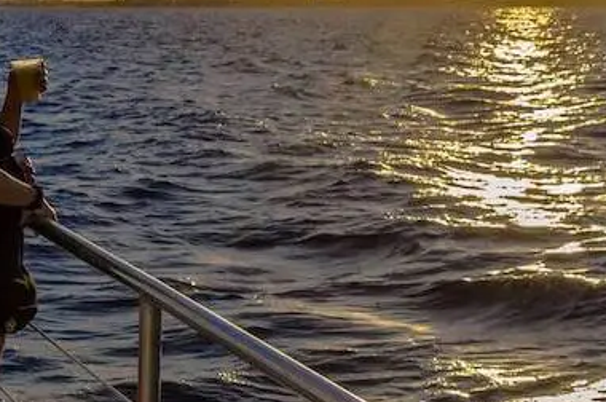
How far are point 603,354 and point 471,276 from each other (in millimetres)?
2524

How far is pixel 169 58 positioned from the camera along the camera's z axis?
58.8 meters

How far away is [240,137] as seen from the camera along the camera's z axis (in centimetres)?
2474

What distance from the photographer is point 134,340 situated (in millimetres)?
9234

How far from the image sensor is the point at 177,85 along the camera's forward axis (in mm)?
39359

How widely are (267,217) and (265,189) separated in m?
2.59

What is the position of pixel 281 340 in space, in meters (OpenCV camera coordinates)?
(-0.14, 0.88, 9.81)

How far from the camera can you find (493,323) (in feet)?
36.5

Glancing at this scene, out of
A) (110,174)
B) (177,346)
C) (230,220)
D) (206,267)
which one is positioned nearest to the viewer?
(177,346)

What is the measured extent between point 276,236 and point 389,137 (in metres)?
11.9

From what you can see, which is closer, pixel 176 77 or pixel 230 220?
pixel 230 220

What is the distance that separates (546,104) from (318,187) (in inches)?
735

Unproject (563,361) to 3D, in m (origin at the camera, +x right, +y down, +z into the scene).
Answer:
(1.66, 1.02, 9.96)

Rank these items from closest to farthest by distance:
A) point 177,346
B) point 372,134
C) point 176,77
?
point 177,346 → point 372,134 → point 176,77

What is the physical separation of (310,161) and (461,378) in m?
12.2

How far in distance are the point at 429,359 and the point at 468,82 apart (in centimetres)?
3665

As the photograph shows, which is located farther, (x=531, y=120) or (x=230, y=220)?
(x=531, y=120)

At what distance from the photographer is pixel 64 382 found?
8.32m

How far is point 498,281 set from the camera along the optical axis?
12.2 meters

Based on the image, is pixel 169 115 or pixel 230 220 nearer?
pixel 230 220

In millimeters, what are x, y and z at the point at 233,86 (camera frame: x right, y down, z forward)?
(-1739, -2858, 38724)

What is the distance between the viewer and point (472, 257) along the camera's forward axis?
13692mm

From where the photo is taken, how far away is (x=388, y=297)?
11.8m
